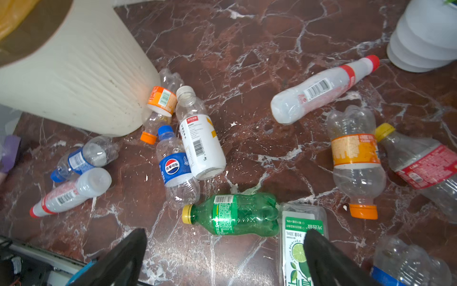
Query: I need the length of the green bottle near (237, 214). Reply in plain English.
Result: The true length of the green bottle near (237, 214), not its pixel size, is 161 millimeters.
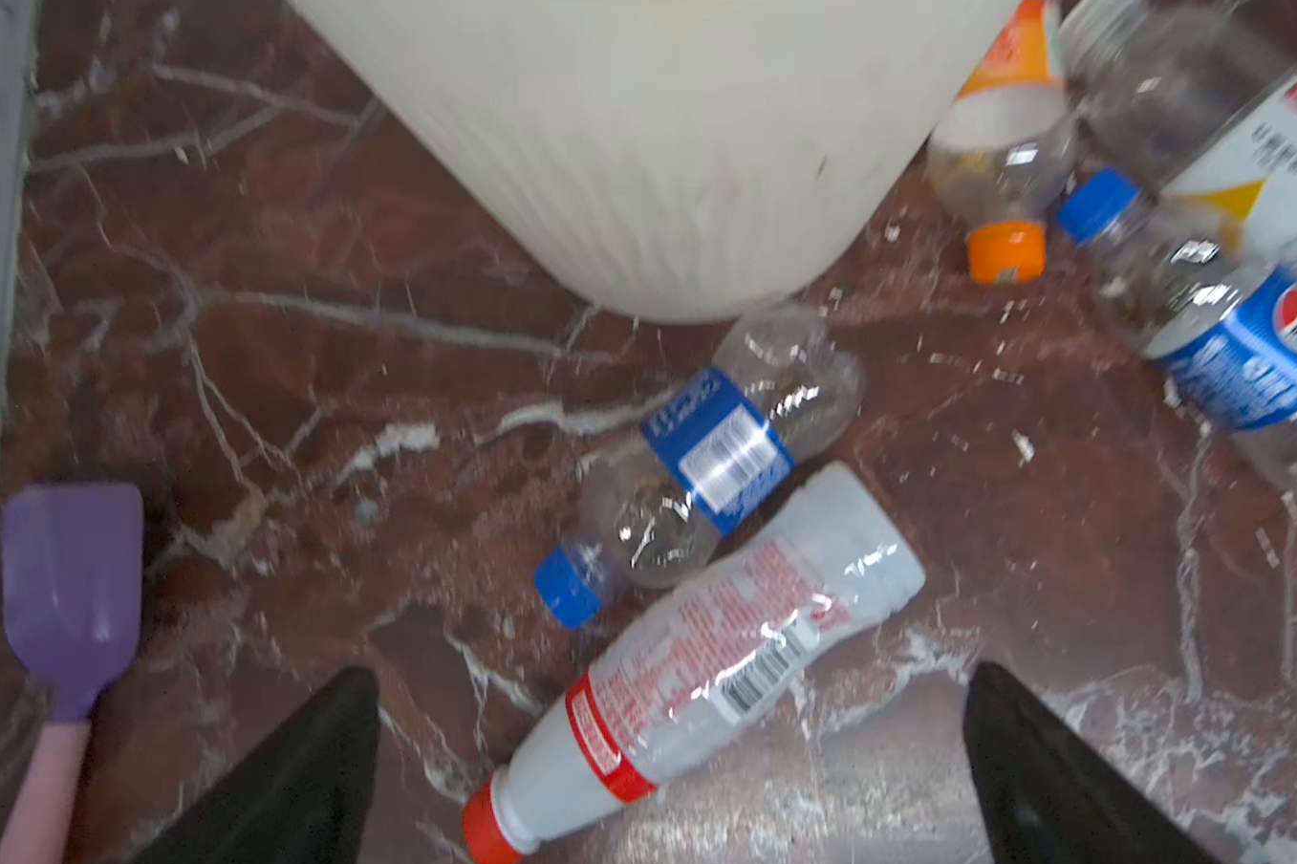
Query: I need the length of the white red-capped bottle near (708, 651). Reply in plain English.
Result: The true length of the white red-capped bottle near (708, 651), not its pixel size, is 204 millimeters.
